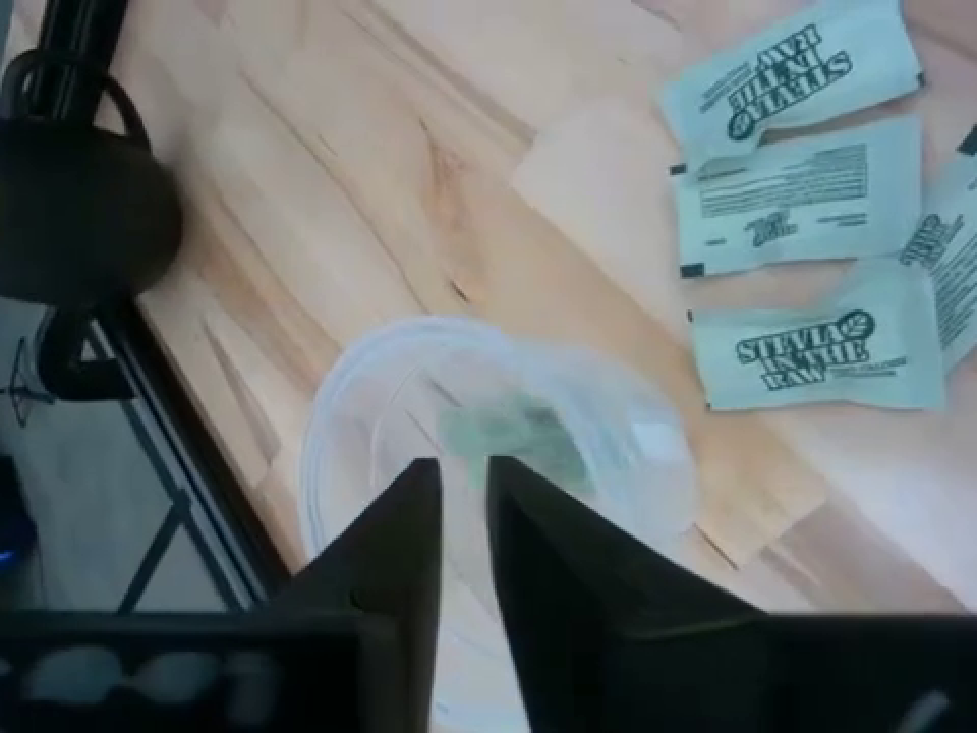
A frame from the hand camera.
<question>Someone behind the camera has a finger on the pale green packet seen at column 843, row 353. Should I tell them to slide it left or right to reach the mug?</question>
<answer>left</answer>
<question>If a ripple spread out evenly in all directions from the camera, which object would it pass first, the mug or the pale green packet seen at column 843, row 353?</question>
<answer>the pale green packet</answer>
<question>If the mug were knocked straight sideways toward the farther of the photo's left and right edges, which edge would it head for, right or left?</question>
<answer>right</answer>
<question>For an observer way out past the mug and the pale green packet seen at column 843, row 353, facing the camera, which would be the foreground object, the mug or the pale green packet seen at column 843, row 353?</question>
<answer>the mug</answer>
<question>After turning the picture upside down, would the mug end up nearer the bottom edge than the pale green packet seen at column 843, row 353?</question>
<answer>yes</answer>
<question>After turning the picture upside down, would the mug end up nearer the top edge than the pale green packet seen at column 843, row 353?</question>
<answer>no</answer>
